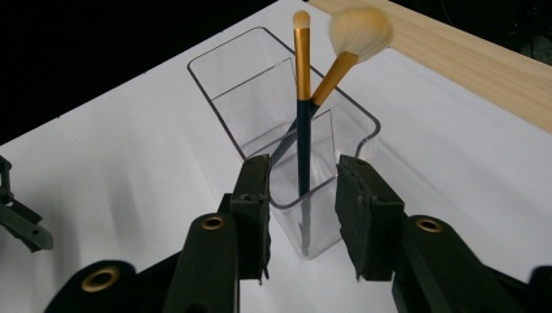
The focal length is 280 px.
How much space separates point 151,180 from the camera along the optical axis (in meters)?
0.28

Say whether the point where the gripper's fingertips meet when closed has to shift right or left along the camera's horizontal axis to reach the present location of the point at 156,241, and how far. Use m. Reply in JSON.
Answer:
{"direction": "left", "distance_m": 0.108}

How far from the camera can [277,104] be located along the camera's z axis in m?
0.21

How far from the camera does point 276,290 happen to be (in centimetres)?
19.3

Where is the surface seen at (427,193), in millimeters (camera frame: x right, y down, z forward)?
(113, 27, 209)

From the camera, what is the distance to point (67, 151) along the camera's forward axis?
1.088 feet

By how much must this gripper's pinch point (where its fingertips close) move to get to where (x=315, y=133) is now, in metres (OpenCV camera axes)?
(0.017, -0.023, 0.067)

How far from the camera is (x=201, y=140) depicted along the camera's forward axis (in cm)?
29.3

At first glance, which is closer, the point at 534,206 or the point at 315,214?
the point at 315,214

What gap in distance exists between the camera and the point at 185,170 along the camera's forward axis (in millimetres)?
274

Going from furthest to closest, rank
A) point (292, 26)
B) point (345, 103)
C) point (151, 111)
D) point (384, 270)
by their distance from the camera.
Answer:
point (292, 26) > point (151, 111) > point (345, 103) > point (384, 270)

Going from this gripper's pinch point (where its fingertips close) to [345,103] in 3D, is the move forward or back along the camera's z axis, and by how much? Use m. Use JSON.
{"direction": "forward", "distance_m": 0.033}

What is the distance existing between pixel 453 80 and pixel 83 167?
0.41m

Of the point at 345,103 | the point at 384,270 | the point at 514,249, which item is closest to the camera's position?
the point at 384,270

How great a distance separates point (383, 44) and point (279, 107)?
100 millimetres

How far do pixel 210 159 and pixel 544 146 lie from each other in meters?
0.27

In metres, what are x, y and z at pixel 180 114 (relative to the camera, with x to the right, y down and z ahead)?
(-0.109, -0.050, 0.325)

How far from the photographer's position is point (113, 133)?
33.2 cm

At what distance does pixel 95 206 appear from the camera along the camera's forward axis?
27.3cm

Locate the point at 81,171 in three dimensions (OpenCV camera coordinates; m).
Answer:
(-0.211, 0.015, 0.306)

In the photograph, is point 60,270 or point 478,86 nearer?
point 60,270

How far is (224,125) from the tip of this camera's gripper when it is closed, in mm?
67

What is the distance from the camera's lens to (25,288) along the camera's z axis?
238 millimetres

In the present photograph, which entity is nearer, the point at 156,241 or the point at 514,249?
the point at 514,249

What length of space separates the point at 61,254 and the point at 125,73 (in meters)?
0.31

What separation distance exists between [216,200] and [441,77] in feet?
0.79

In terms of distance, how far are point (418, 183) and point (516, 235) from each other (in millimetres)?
65
